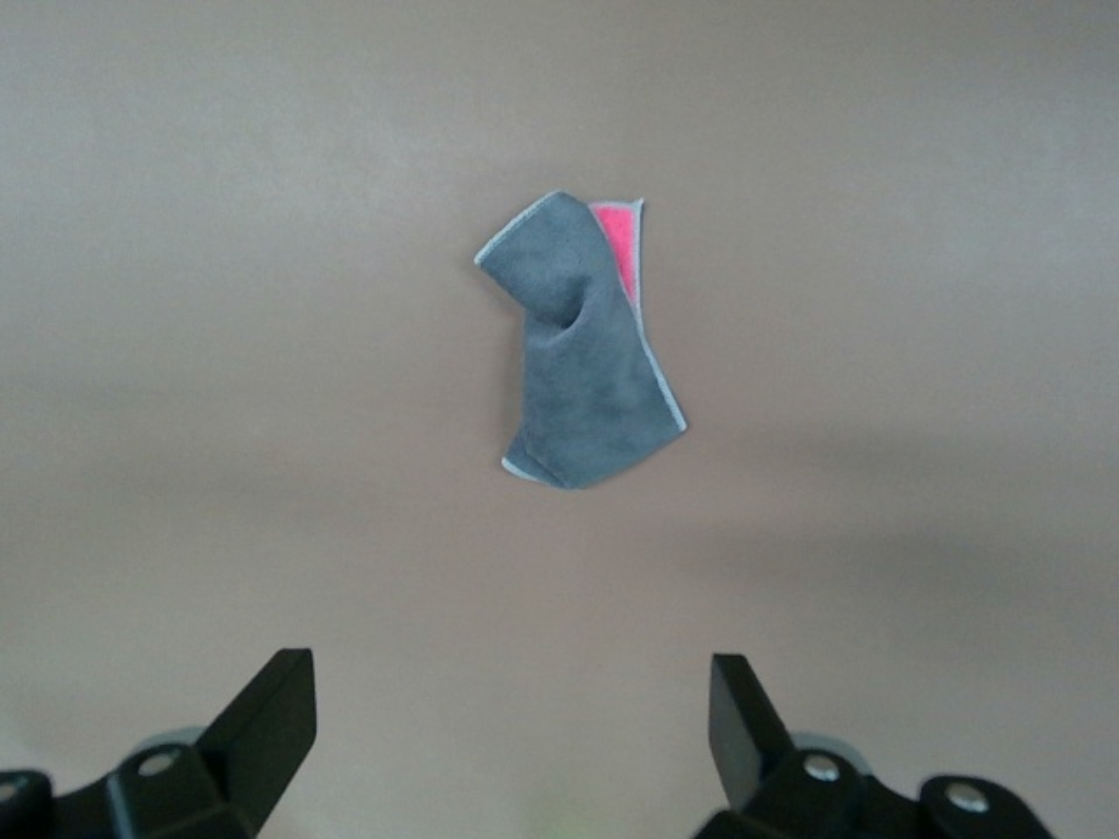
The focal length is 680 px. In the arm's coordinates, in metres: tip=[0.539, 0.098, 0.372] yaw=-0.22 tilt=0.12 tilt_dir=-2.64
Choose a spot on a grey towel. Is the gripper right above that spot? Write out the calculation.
Grey towel: at (600, 409)
Where the gripper would land: (587, 410)
Offset right in the image ≈ 0.009 m
Offset up in the image ≈ 0.000 m
Image right, in the arm's axes = (cos(yaw), sin(yaw)) = (cos(-0.22), sin(-0.22)) = (0.976, -0.218)
Image up, in the arm's axes = (-sin(yaw), cos(yaw)) = (0.218, 0.976)
Move = offset right × image right + offset up × image up = 0.009 × (0.976, -0.218) + 0.000 × (0.218, 0.976) = (0.009, -0.002) m
Target = tip + move = (0.539, 0.098) + (0.009, -0.002) = (0.548, 0.096) m
Distance to move = √(0.009² + (-0.002)²) = 0.009 m
Lined up (within 0.02 m)? 0.009 < 0.02, so yes
